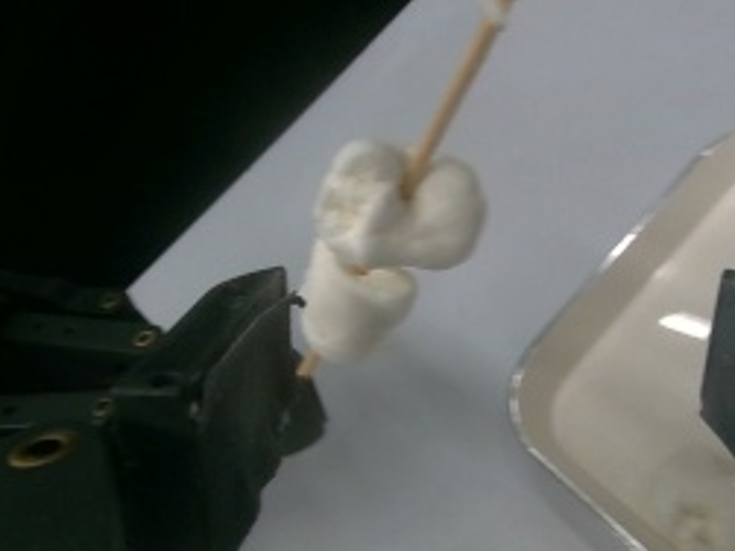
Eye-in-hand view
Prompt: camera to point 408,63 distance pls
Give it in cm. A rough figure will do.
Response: 44 centimetres

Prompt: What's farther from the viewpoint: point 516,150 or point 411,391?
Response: Point 516,150

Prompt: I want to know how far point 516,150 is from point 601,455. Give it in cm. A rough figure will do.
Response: 17 centimetres

